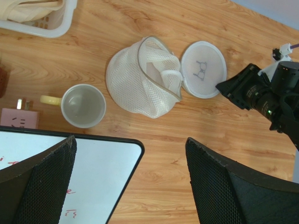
Determine whether the mug seen at <83, 107> is positioned to the right of the gripper in the frame.
=> No
How far should the end effector advance along its axis to be level with the mug seen at <83, 107>?
=> 212 millimeters
